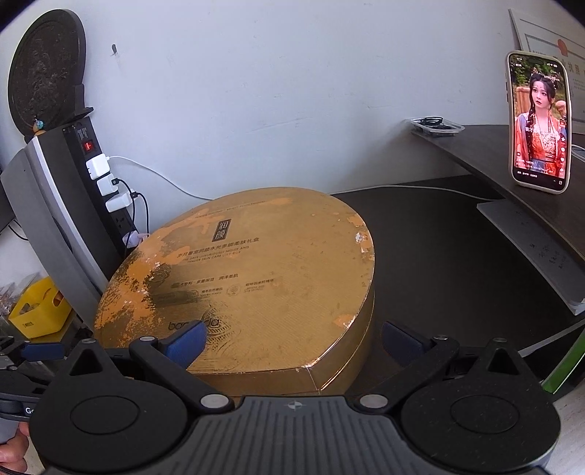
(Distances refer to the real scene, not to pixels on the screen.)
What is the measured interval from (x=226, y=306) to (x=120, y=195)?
1.565 ft

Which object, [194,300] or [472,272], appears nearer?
[194,300]

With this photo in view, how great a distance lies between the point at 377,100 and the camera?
1.604 feet

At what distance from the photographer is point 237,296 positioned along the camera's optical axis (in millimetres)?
257

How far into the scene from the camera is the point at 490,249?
1.145 feet

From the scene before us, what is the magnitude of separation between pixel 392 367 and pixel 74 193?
692 mm

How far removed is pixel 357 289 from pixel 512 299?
23.3 cm

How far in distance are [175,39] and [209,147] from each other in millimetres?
280

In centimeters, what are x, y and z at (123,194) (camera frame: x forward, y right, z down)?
(52.4, -39.8, -14.4)

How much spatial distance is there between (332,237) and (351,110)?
364 mm

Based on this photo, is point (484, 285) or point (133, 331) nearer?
point (133, 331)

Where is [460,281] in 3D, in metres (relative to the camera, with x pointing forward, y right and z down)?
(0.320, 0.223, 0.033)

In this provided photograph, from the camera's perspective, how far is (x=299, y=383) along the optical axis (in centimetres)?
20.1

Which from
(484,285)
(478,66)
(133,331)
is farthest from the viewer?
(478,66)

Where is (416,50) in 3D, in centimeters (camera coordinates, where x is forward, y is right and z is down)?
(41.1, 25.6, -43.5)

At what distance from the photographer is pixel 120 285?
32.0 centimetres

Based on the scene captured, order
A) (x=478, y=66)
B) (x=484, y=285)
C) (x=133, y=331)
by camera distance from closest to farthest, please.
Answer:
1. (x=133, y=331)
2. (x=484, y=285)
3. (x=478, y=66)

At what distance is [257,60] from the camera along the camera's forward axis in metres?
0.448

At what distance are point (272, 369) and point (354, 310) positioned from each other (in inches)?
3.17

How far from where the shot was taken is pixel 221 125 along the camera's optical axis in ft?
1.743

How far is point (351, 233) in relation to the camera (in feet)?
0.968

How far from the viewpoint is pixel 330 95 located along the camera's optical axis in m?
0.491
